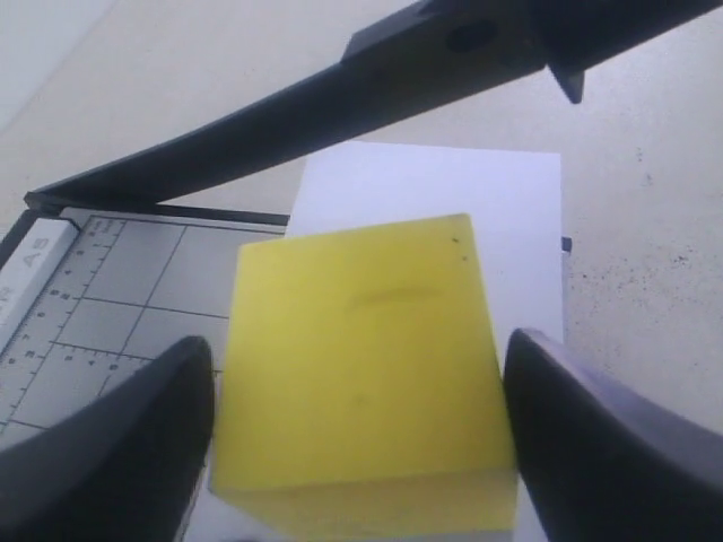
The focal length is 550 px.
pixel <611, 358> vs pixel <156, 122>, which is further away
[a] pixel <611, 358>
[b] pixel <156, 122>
b
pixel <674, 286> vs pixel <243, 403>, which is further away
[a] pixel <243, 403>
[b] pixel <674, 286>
b
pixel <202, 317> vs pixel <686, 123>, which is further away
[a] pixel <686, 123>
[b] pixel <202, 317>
a
